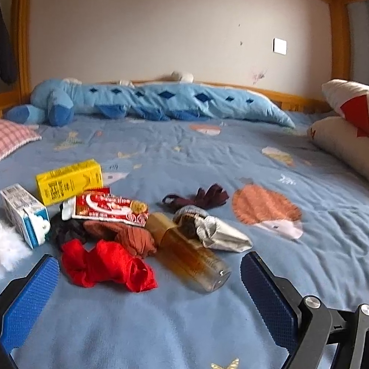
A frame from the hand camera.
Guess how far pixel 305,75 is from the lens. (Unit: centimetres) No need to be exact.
121
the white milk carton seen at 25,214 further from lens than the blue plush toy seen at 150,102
No.
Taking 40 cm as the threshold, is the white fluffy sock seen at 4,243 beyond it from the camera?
No.
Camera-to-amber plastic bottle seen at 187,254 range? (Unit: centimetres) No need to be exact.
24
